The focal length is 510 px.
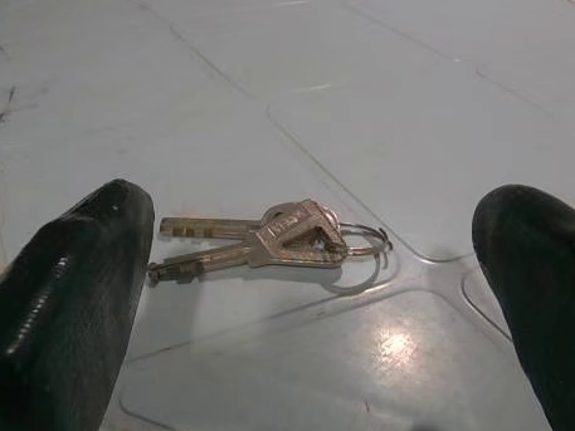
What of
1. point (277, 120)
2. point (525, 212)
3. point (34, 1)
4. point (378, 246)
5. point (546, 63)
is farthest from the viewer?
point (34, 1)

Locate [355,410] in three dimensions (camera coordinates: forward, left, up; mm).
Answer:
(124, -16, -46)

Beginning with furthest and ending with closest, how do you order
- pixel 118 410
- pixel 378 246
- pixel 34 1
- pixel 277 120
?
1. pixel 34 1
2. pixel 277 120
3. pixel 378 246
4. pixel 118 410

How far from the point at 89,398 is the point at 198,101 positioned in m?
0.17

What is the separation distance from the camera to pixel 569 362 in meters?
0.08

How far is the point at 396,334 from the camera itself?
0.14 m

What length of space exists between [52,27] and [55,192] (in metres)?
0.16

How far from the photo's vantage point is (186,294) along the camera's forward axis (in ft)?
0.48

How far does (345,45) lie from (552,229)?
218mm

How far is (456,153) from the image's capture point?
0.660ft

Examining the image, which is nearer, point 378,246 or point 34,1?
point 378,246

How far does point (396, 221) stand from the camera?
6.74 inches

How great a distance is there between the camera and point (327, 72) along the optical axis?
9.91 inches

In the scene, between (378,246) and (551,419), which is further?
(378,246)

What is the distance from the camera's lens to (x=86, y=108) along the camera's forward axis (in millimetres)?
222

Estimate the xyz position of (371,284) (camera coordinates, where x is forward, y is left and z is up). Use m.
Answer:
(0.152, -0.025, -0.020)

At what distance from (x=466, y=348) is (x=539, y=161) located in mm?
98

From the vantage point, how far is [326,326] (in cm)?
14.1

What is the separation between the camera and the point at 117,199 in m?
0.09

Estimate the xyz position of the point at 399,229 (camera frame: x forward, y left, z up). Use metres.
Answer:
(0.169, -0.037, -0.004)

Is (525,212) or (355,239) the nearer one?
(525,212)

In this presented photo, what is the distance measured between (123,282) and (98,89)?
176mm

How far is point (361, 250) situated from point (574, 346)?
88 mm
